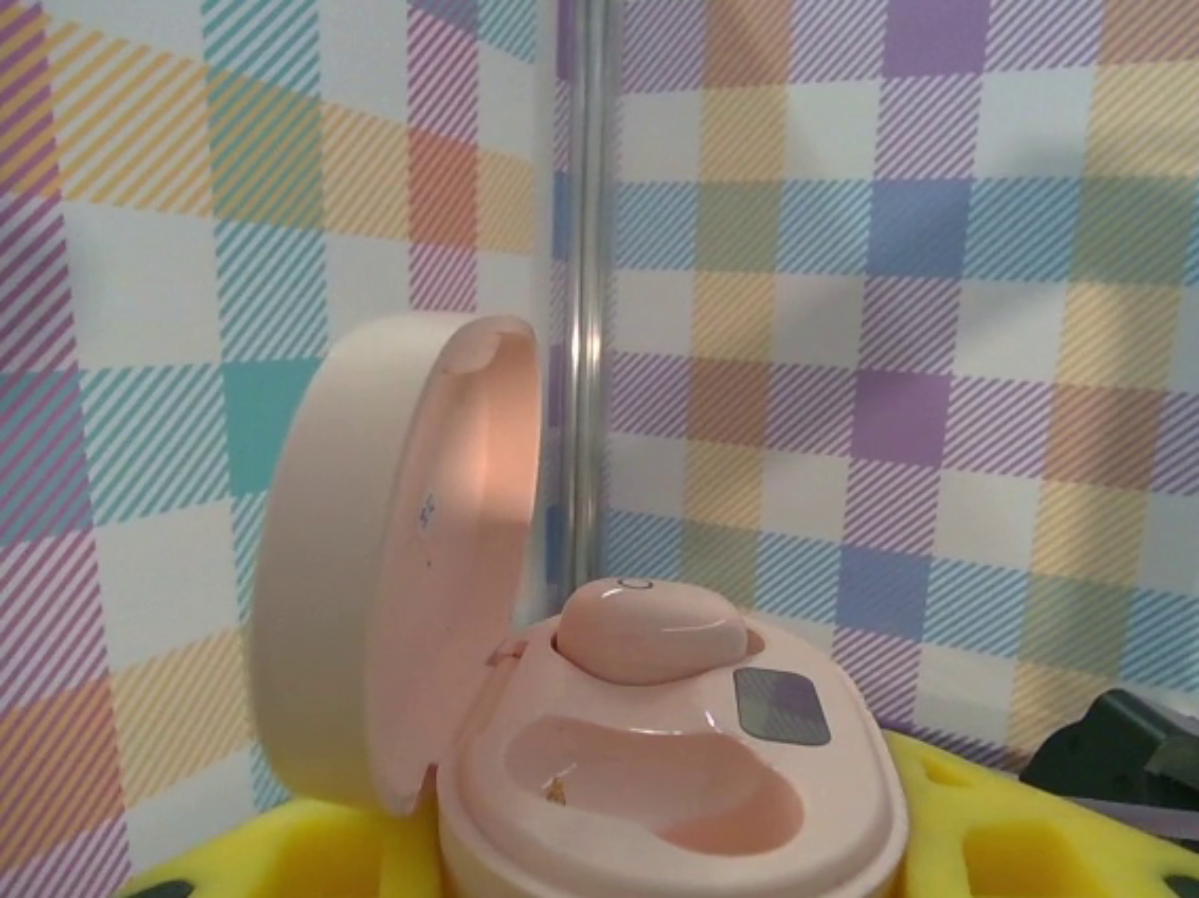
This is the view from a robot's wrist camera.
(1) Does the earbud appear to the left or to the right of the lid in the frame?
Solution: Right
(2) In this wrist-camera shot, is the charging case at (704,824) to the right or the left of the lid?
Solution: Right
(3) If the robot picked up the charging case at (704,824) and carried it over to the earbud, would it move up or down in the image?
Solution: Up
(4) Does the earbud lie farther from the camera than the lid, or closer to it?
Solution: Farther
